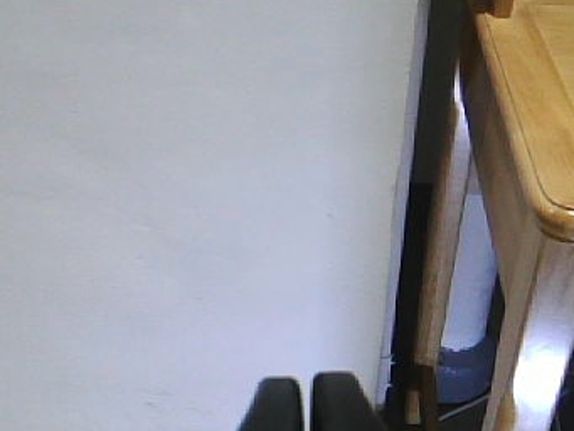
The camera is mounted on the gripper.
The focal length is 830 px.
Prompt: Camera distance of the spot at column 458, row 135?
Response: Somewhere near 99.3 cm.

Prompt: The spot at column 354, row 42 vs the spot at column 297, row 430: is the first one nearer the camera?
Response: no

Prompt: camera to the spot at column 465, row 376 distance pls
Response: The depth is 129.2 cm.

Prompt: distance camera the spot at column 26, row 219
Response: It's 88.3 cm away.

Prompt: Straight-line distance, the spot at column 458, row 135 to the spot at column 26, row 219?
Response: Looks like 50.1 cm.

